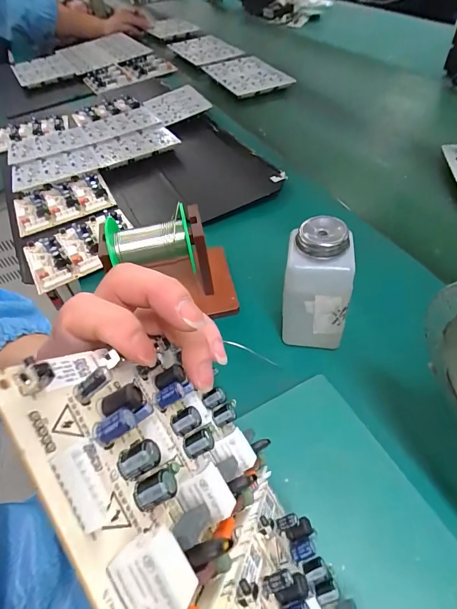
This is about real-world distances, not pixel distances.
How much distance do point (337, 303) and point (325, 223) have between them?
0.209 ft

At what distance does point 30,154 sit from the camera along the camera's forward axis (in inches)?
23.79

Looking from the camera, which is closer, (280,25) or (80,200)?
(80,200)

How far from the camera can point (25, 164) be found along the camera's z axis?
58.2cm

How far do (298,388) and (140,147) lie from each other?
0.486 meters

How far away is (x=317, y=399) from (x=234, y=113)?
696 millimetres

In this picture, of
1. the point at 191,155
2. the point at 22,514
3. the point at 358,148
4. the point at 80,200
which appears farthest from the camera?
the point at 358,148

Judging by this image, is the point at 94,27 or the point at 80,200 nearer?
the point at 80,200

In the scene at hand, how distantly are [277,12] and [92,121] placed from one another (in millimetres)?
729

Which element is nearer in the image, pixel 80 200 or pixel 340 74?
pixel 80 200

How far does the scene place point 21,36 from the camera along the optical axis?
1088 mm

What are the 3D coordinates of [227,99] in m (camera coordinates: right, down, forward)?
(-0.003, -0.450, 0.773)

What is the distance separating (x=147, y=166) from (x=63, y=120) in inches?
10.83

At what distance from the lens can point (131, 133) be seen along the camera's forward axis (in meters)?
0.617

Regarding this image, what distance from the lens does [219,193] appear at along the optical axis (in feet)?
1.966

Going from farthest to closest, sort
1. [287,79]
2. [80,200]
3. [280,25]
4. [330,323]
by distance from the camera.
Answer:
[280,25]
[287,79]
[80,200]
[330,323]

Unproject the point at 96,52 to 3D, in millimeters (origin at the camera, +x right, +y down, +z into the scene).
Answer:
(-366, -702, 980)

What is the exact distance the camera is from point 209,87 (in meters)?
0.867

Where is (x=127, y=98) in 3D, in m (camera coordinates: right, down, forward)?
(-0.209, -0.423, 0.725)

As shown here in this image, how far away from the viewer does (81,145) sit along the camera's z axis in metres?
0.621

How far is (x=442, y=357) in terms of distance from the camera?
22.3 centimetres

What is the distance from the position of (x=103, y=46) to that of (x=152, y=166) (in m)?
0.644

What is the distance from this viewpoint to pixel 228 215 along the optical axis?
0.483m
